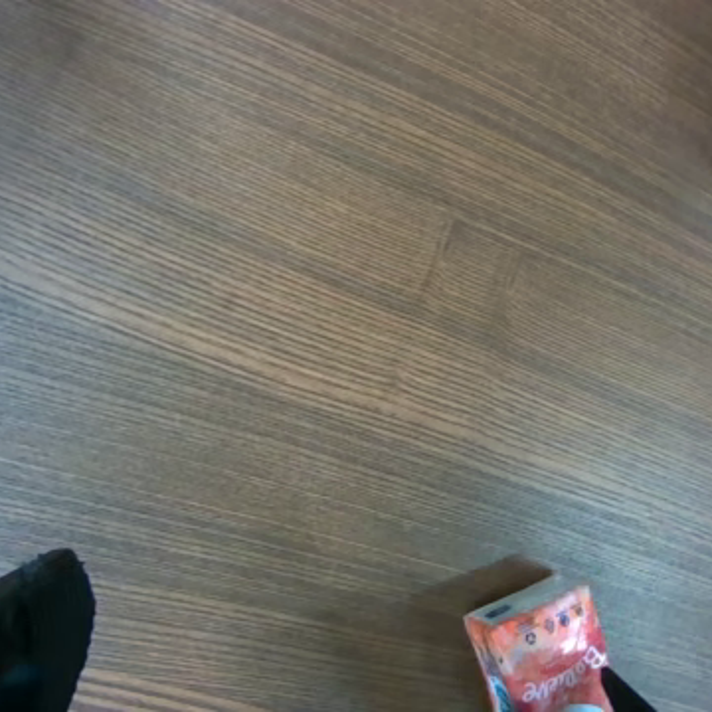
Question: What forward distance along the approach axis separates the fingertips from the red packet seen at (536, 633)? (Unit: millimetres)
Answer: 115 millimetres along the approach axis.

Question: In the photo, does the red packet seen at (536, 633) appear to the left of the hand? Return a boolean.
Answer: False

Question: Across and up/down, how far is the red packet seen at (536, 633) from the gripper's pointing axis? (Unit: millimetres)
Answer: It's 51 millimetres right and 145 millimetres down in the gripper's frame.

